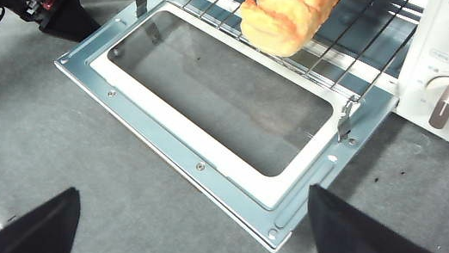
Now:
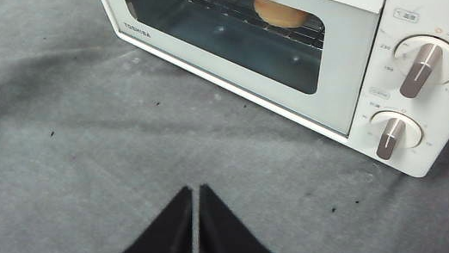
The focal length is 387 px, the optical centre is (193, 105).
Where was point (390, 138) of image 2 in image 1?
[446, 105]
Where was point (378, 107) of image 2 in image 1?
[436, 72]
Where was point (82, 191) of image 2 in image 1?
[119, 143]
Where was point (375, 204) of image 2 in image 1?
[422, 177]
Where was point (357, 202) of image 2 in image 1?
[402, 173]
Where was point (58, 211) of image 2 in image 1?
[97, 160]
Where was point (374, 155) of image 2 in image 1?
[426, 124]
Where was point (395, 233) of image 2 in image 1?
[441, 208]
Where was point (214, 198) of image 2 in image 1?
on the gripper
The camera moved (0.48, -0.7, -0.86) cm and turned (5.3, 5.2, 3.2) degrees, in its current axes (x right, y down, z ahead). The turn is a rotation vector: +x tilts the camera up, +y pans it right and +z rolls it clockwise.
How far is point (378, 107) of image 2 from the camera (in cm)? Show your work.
In image 1: (436, 72)
Lens distortion: small
With the camera's turn undone = (436, 72) rotated by (-5.3, -5.2, -3.2) degrees = (387, 97)
Parallax in y = 97 - 107 = -10 px
Pixels from centre = 97 - 105 = -8 px
Depth = (focal length · move down - pixels from centre · move ahead) / parallax = (387 · (-0.7) - (-8) · (-0.86)) / (-10) = (-270.9 - 6.88) / (-10) = -277.78 / (-10) = 27.8 cm
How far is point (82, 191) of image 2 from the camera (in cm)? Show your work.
In image 1: (119, 143)
Lens distortion: small
With the camera's turn undone = (119, 143) rotated by (-5.3, -5.2, -3.2) degrees = (84, 186)
Parallax in y = 186 - 191 = -5 px, too small to triangulate
Depth ≈ 39.7 cm
